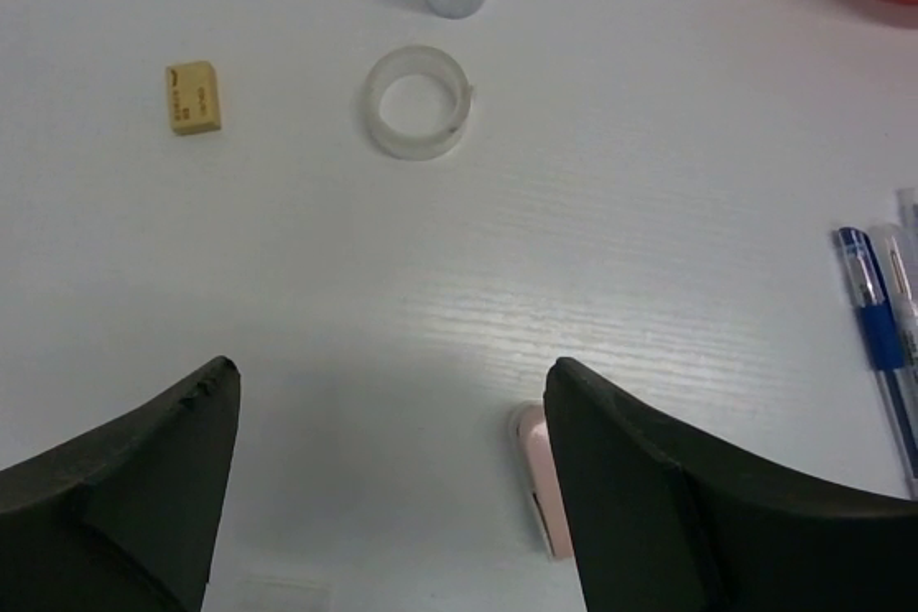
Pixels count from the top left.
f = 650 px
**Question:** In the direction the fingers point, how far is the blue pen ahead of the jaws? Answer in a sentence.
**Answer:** Looking down the gripper's axis, the fingertips are behind the blue pen by 0.116 m.

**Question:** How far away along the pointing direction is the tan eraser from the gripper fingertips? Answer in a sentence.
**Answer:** The remaining forward travel before the fingers are even with the tan eraser is 0.199 m.

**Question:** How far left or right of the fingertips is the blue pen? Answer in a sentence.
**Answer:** Laterally, the blue pen lies away from the gripper tips by 0.211 m right.

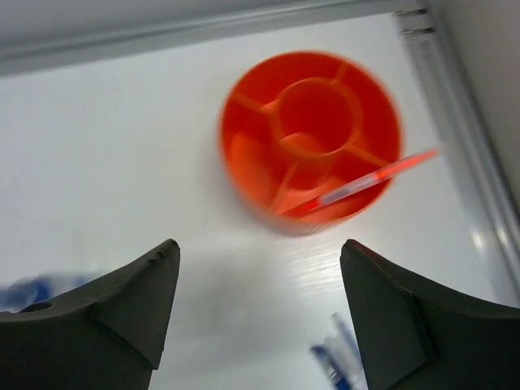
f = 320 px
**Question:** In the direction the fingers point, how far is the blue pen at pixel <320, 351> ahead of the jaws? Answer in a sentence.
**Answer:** Looking down the gripper's axis, the fingertips are behind the blue pen at pixel <320, 351> by 0.009 m.

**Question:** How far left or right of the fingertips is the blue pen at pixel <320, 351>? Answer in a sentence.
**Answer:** Laterally, the blue pen at pixel <320, 351> lies away from the gripper tips by 0.055 m right.

